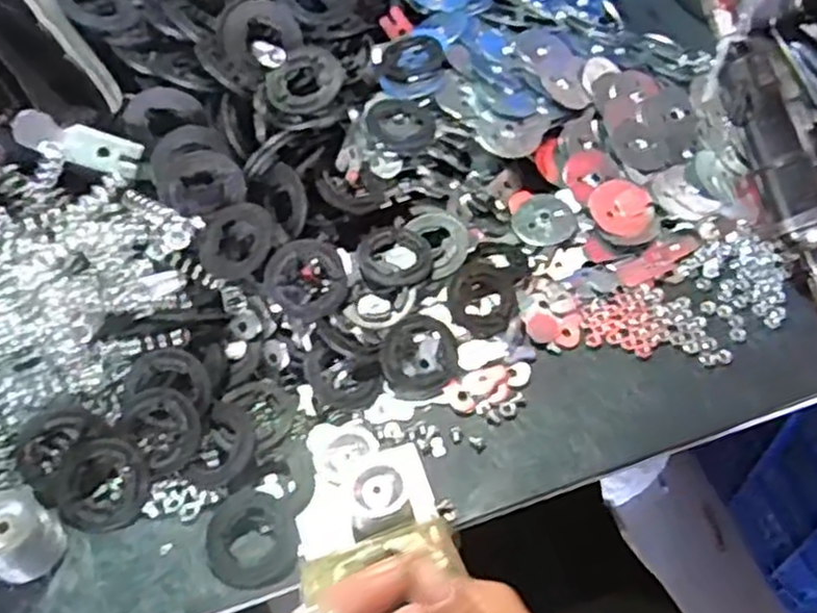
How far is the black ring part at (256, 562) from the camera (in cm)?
41.9
